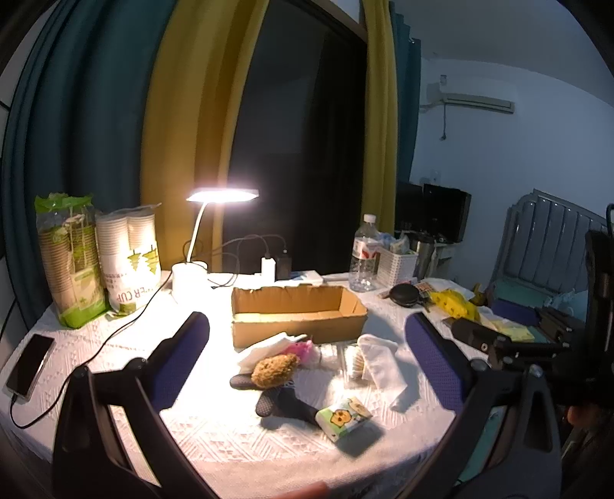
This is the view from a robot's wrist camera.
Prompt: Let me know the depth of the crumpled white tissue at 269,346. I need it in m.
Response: 0.321 meters.

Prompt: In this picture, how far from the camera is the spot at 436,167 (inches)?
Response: 78.1 inches.

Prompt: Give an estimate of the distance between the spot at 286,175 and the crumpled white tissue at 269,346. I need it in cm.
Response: 84.5 centimeters.

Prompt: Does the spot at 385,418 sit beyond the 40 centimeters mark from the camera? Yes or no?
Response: No.

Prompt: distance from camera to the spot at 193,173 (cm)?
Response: 62.0 centimeters.

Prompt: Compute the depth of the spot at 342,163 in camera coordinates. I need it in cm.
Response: 118.8 centimeters.

